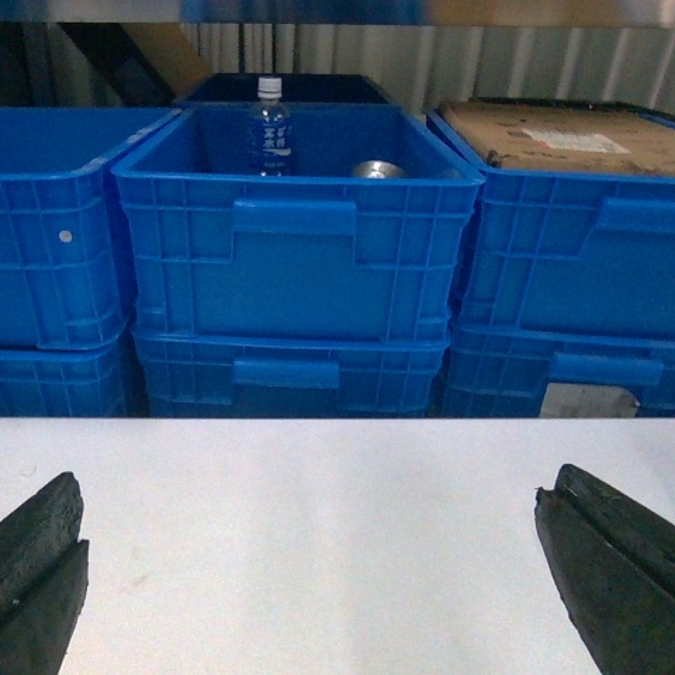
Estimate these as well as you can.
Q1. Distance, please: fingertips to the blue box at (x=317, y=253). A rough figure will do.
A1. 414 millimetres.

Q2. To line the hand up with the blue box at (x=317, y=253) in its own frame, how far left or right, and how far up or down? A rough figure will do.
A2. Right: 36 millimetres, then down: 108 millimetres.

